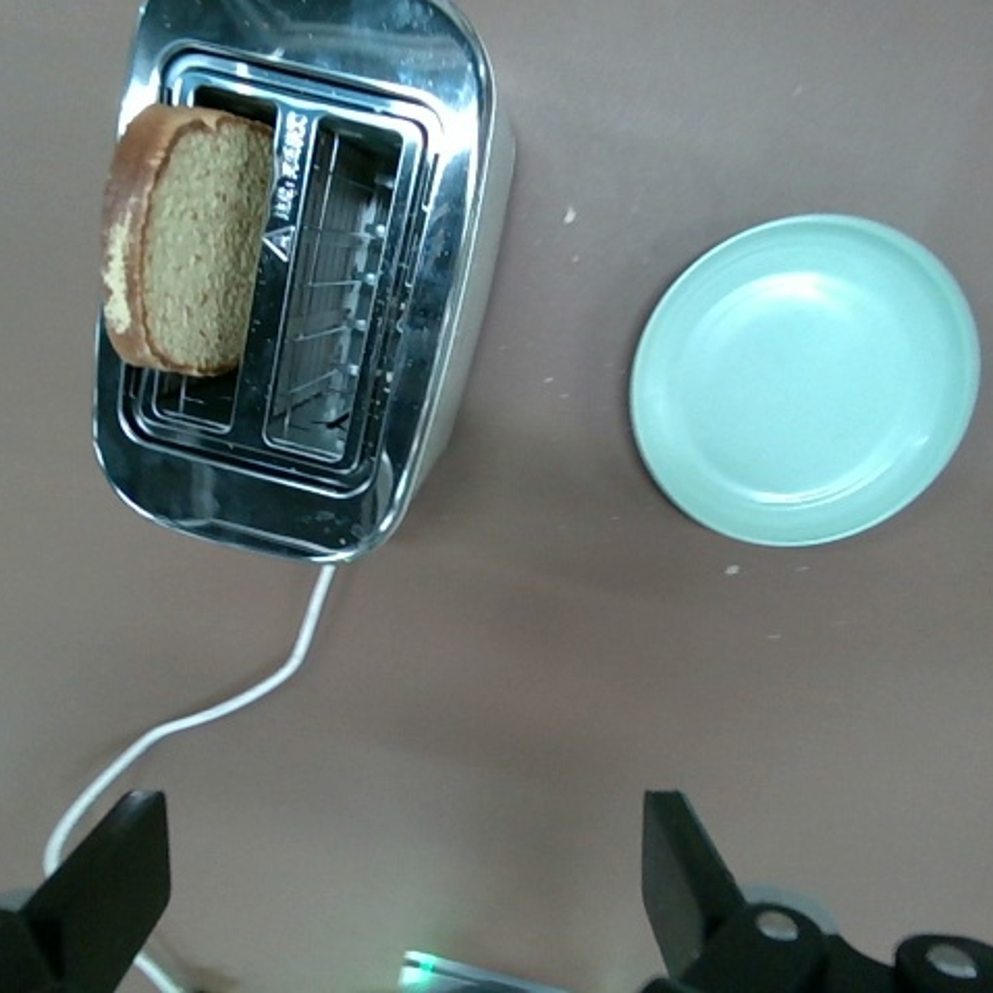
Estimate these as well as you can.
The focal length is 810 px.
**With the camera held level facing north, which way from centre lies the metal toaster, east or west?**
west

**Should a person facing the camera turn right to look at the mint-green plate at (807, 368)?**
no

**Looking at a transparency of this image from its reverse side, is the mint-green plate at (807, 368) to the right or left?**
left

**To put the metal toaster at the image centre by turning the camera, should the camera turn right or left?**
left

